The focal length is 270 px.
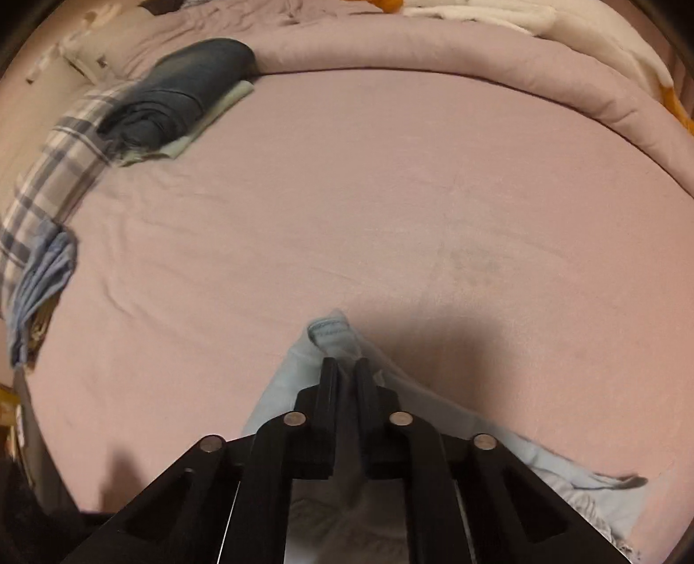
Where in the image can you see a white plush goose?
(524, 10)

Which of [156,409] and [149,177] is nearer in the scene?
[156,409]

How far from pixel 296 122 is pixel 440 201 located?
18.1cm

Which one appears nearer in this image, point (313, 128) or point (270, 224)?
point (270, 224)

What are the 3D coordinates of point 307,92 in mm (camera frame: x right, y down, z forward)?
(-49, -244, 286)

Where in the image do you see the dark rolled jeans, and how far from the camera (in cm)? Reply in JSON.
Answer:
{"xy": [178, 95], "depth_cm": 23.7}

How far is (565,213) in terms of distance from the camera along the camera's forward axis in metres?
0.15

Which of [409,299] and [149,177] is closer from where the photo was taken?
[409,299]

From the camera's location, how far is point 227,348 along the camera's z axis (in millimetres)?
154

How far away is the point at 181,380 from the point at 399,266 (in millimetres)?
162

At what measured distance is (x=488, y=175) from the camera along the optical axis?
18.0 centimetres

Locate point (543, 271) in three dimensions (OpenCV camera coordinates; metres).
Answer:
(0.123, -0.008, 0.139)

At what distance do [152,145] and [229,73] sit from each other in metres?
0.14

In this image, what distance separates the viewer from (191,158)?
271mm

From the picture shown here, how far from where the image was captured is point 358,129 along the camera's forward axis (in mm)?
227

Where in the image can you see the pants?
[328,334]

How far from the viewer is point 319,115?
0.25 m

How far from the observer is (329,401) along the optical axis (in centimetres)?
8.2

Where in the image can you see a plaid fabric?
(45, 180)

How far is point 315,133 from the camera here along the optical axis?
23.5 cm

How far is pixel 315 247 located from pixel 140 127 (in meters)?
0.31
